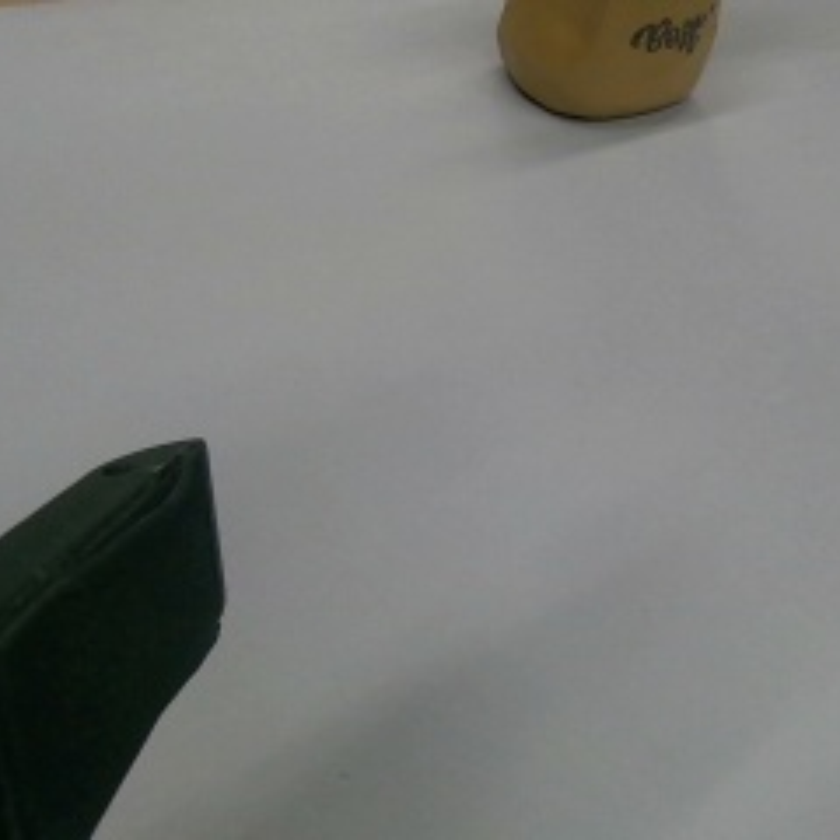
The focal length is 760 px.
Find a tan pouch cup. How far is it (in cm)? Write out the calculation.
Position in the image: (603, 57)
Endpoints: (505, 59), (705, 59)
Apparent span = 705 - 505 = 200 px
Actual span ≈ 7.8 cm
Depth = focal length * actual span / apparent span = 760 * 7.8 / 200 = 29.6 cm
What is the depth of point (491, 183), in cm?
25.8
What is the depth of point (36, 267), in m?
0.20
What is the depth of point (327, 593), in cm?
15.1
